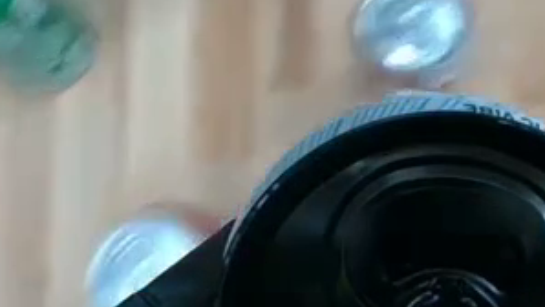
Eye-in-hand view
Figure out whether point (200, 178) or point (289, 200) is nearer the camera. Answer in a sentence.

That would be point (289, 200).

Depth check: is the black lid near (436, 302) in front of point (88, 64) from the camera's point of view?

yes

In this picture, how far from the camera is point (194, 136)? Round it. Tell me briefly.

42 cm from the camera.

For this image, is point (496, 278) less than 20 cm away from the camera?

yes

